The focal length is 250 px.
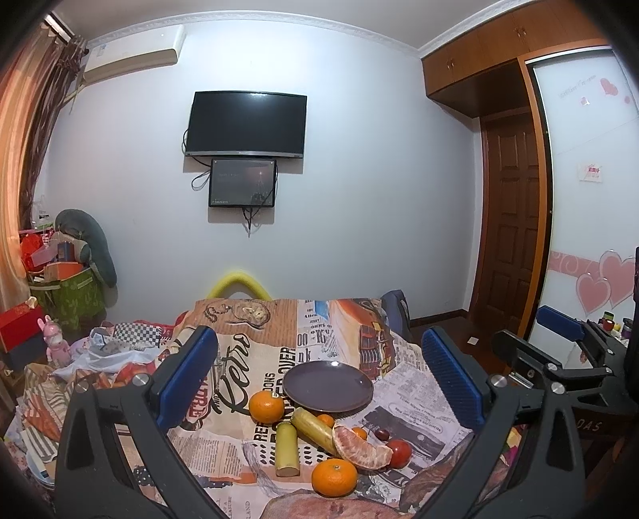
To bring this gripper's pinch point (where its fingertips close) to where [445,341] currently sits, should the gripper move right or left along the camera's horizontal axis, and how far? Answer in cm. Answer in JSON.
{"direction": "right", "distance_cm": 5.6}

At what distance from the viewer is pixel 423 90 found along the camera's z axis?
161.9cm

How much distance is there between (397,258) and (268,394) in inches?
63.24

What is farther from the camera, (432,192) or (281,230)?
(432,192)

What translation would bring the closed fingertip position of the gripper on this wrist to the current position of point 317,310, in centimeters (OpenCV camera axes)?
(-0.8, 14.6, 70.4)

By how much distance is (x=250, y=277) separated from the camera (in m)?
1.498

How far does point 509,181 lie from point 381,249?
135.6 centimetres

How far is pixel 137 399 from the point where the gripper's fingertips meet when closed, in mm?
98

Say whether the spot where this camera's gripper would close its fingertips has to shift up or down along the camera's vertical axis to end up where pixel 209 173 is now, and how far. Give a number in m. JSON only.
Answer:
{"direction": "up", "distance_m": 0.548}

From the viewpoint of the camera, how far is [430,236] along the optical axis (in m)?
1.883

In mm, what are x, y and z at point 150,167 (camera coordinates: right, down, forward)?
(-1060, -566, 1190)

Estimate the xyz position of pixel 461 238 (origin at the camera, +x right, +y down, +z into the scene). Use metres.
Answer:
(1.324, -0.177, 2.013)

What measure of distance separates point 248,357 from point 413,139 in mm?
1865

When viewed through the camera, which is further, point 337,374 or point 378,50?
point 378,50

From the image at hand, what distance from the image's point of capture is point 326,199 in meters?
1.569

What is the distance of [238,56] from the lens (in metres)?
1.188

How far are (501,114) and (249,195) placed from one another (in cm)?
227.4

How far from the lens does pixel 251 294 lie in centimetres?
151.3

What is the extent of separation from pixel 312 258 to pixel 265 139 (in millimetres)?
822

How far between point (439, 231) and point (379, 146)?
0.876 meters

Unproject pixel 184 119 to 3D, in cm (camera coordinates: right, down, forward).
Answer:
(-85.4, -87.5, 119.7)

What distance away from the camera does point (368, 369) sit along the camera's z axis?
564 mm

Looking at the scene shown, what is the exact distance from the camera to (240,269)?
1.487m

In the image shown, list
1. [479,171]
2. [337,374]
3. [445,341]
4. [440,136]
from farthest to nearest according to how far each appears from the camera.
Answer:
[479,171]
[440,136]
[337,374]
[445,341]

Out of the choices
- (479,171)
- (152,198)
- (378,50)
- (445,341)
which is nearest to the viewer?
(445,341)

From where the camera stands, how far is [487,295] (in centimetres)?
188.8

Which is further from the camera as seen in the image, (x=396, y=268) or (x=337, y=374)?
(x=396, y=268)
